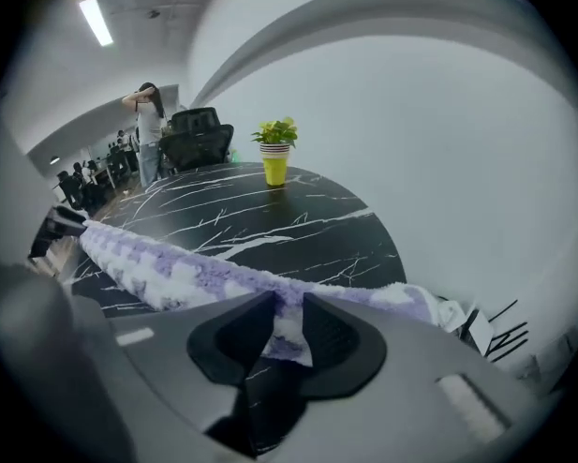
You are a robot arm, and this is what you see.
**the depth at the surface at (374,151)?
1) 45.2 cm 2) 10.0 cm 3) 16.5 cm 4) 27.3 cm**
1) 45.2 cm

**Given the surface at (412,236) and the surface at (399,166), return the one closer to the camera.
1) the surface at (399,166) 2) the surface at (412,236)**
1) the surface at (399,166)

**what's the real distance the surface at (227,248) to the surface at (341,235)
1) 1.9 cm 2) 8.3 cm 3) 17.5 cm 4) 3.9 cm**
3) 17.5 cm

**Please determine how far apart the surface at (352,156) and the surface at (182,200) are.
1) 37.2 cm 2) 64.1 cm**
2) 64.1 cm

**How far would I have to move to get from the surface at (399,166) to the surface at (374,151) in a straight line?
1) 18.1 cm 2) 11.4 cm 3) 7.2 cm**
2) 11.4 cm

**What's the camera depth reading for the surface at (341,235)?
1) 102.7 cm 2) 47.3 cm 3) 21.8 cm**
3) 21.8 cm

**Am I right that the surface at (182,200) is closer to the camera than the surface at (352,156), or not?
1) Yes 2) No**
1) Yes

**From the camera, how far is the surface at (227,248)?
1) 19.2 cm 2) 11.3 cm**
1) 19.2 cm

